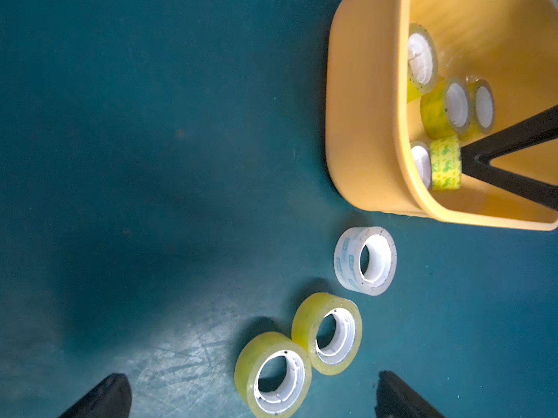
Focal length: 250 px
- What's the grasp width for the yellowish roll at (331, 359)? No need to be exact.
- 2 inches
- To grasp the tape roll at (373, 239), what opening width is needed? No need to be exact.
- 2 inches
- Please tell me the depth of the yellowish roll at (331, 359) as seen from the camera. No need to be exact.
- 7 inches
